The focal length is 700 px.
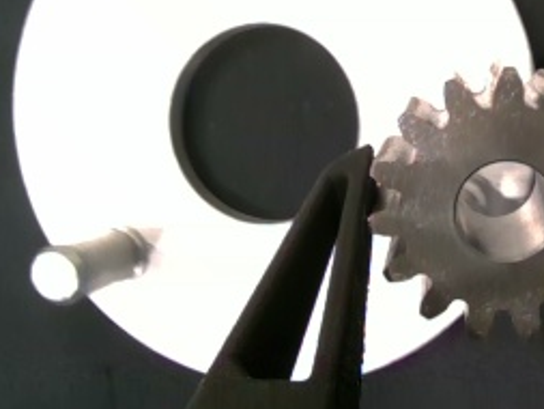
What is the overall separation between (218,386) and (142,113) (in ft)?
0.398

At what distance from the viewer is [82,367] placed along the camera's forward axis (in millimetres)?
215

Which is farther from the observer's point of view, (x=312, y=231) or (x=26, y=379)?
(x=26, y=379)

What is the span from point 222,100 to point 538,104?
0.106 metres

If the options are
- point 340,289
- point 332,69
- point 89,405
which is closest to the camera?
point 340,289

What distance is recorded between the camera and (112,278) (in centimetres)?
18.2

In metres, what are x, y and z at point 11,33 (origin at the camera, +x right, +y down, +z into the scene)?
(-0.067, -0.046, 0.207)

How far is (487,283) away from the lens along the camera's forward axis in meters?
0.101

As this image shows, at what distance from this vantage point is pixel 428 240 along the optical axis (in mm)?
102

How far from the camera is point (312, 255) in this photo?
0.098 m

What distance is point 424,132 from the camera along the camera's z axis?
99 millimetres

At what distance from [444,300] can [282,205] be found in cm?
8.6

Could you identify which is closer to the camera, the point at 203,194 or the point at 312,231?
the point at 312,231

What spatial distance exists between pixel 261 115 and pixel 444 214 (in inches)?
3.60

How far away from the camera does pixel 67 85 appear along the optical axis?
0.194 m

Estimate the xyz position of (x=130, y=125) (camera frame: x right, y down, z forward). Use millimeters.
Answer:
(-34, -20, 190)

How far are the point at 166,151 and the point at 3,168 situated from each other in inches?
2.10

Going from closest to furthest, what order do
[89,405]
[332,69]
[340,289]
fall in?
[340,289] → [332,69] → [89,405]

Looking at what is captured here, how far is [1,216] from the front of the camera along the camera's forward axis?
8.51 inches

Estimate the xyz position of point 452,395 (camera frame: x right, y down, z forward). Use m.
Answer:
(0.048, 0.051, 0.179)

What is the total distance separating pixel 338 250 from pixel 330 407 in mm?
26

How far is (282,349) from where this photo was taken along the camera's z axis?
0.089 metres

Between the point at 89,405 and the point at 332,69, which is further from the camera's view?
the point at 89,405
